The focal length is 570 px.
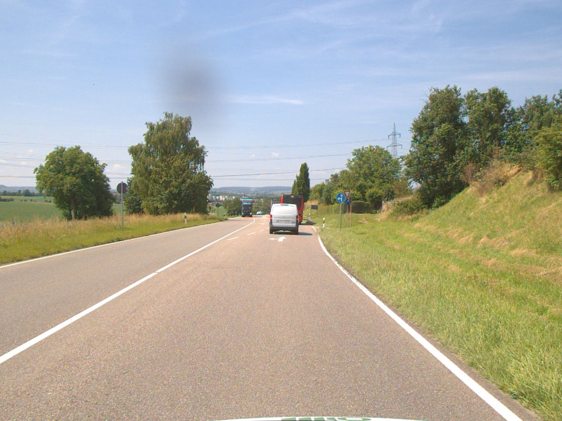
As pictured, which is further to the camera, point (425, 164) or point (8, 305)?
point (425, 164)

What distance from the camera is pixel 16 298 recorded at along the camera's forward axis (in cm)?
949

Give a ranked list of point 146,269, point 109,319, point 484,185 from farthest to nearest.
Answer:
point 484,185
point 146,269
point 109,319

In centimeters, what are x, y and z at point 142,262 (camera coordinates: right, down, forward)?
(-391, 139, 1610)

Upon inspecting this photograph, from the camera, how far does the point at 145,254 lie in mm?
18586

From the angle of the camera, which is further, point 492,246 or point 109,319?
point 492,246

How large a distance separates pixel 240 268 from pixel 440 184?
4031cm

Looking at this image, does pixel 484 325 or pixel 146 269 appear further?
pixel 146 269

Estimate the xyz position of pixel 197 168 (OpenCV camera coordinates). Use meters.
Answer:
(-11.01, -5.25, 74.72)

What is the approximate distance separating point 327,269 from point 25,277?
715cm

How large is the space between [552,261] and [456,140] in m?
38.9

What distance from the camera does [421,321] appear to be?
7841 mm

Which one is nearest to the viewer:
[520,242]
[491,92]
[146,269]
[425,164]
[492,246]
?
[146,269]

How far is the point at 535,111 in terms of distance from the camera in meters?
49.1

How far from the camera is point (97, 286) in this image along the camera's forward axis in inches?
434

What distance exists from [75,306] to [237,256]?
9851 mm

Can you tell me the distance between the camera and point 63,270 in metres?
13.6

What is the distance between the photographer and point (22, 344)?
253 inches

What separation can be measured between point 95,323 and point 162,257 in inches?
398

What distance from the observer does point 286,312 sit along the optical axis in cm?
844

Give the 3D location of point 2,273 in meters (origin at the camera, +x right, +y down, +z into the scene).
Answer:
(-6.23, 1.35, 12.88)

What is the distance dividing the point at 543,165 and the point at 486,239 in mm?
3373

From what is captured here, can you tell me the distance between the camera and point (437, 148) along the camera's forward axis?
5072 centimetres
